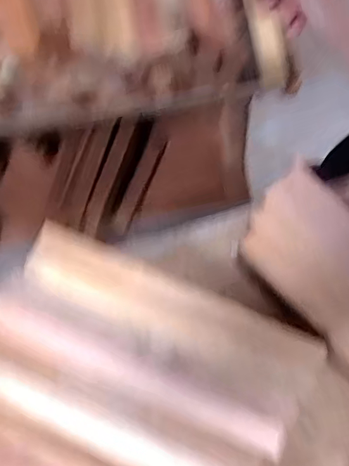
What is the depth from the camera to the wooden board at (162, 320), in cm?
47.8
